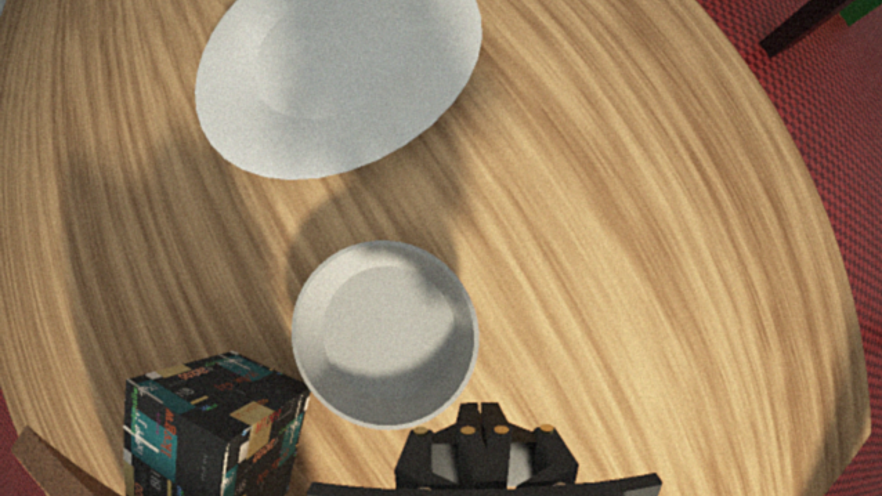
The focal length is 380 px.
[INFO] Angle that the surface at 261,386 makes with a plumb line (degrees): 0
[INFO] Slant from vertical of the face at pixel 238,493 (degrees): 0
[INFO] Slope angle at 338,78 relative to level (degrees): 0
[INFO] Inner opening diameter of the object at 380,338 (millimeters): 84
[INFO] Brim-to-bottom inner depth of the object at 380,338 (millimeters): 15
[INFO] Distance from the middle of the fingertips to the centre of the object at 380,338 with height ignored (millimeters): 53
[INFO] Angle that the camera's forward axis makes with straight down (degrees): 7
